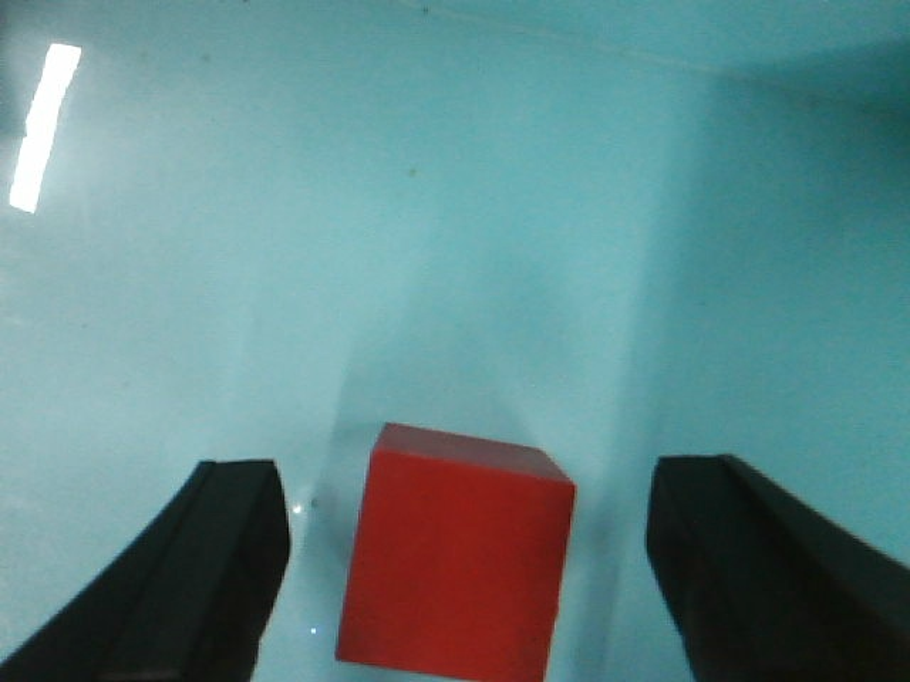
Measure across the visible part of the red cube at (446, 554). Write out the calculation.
Real size ≈ 3.5 cm
Edge pixels: (354, 539), (562, 575)
Size in the image = √((562 − 354)² + (575 − 539)²) = 211 px
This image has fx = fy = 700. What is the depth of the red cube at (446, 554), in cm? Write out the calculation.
Depth = focal length × real size ÷ size in the image = 700 × 3.5 ÷ 211 = 11.6 cm
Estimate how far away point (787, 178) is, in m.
0.168
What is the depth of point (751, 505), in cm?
9.8
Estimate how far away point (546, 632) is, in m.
0.118
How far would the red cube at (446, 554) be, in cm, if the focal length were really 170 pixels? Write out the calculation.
Depth = focal length × real size ÷ size in the image = 170 × 3.5 ÷ 211 = 2.8 cm
